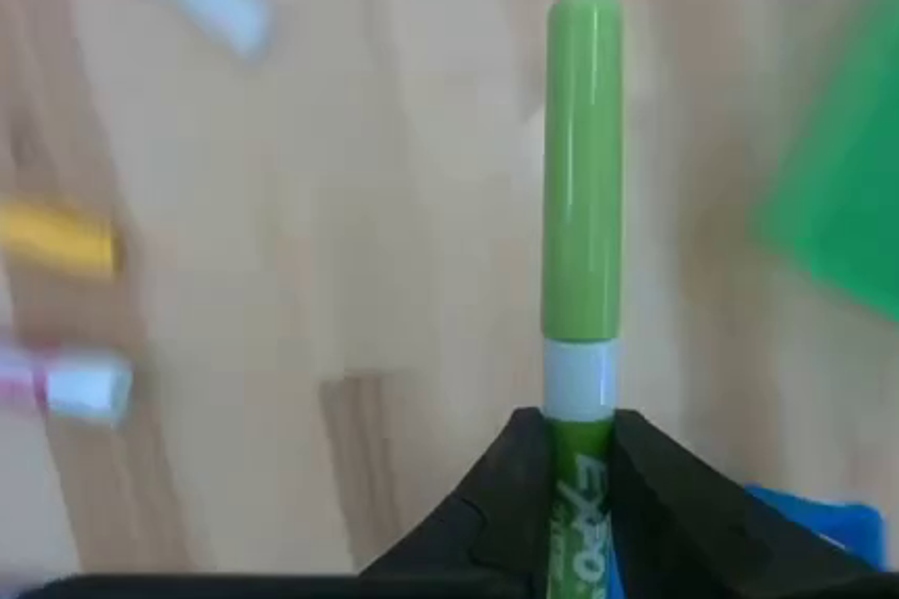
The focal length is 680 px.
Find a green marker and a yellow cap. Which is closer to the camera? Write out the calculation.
Green marker: pixel (582, 138), depth: about 9.2 cm
Yellow cap: pixel (40, 232), depth: about 20.8 cm
Depths: 9.2 < 20.8
Closer: green marker
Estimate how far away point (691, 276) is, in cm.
25.1
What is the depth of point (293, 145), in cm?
22.5
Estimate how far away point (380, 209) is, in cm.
23.2
